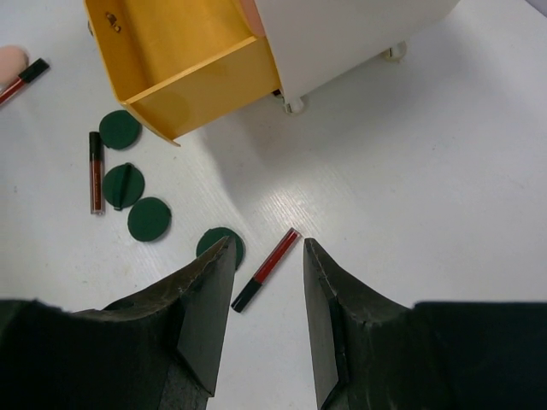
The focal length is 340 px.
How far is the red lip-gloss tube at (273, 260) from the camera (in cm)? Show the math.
True size ≈ 10.2 cm
Opposite edges: (235, 309), (296, 231)
Size in pixels = √((296 - 235)² + (309 - 231)²) = 99 px
Distance from the camera = focal length × true size / size in pixels = 340 × 10.2 / 99 = 35.0 cm
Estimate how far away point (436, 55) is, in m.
0.369
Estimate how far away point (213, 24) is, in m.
0.307
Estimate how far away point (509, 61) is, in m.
0.354
